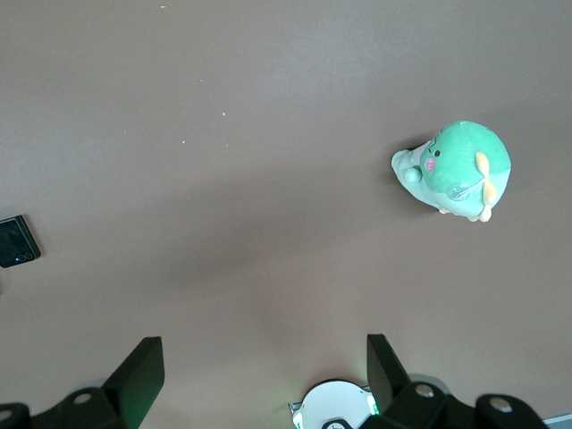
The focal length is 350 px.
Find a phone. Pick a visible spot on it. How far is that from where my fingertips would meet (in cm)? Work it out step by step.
Where the fingertips would meet: at (265, 341), depth ≈ 16.4 cm
Phone: at (18, 241), depth ≈ 61.3 cm
Ahead = object depth − fingertip depth = 61.3 − 16.4 = 44.9 cm
Right of the fingertips ≈ -47.2 cm
Down from the fingertips ≈ -1.3 cm
Straight-line distance = √(ahead² + right² + down²) = √(44.9² + (-47.2)² + (-1.3)²) = 65.2 cm
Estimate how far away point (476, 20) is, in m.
0.527
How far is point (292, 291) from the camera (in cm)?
65.9
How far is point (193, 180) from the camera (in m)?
0.598
